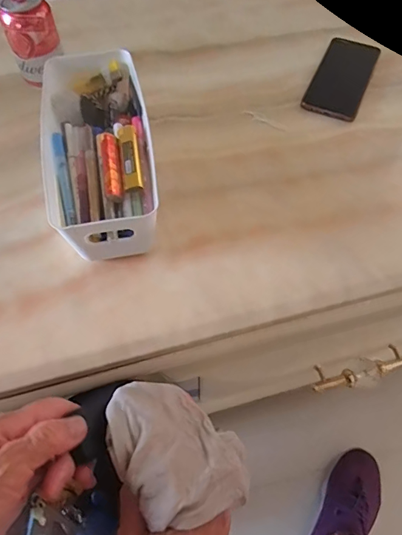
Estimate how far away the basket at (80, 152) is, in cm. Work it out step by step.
Edges: (85, 54), (108, 259)
Actual span across the line of sight ≈ 23.5 cm
Span in pixels = √((108 - 85)² + (259 - 54)²) = 206 px
Focal length ≈ 430 px
Depth = focal length · actual span / span in pixels = 430 · 23.5 / 206 = 49.1 cm
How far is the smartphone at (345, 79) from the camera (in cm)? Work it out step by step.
Edges: (354, 41), (325, 115)
Actual span across the line of sight ≈ 11.5 cm
Span in pixels = √((354 - 325)² + (115 - 41)²) = 79 px
Depth = focal length · actual span / span in pixels = 430 · 11.5 / 79 = 62.6 cm
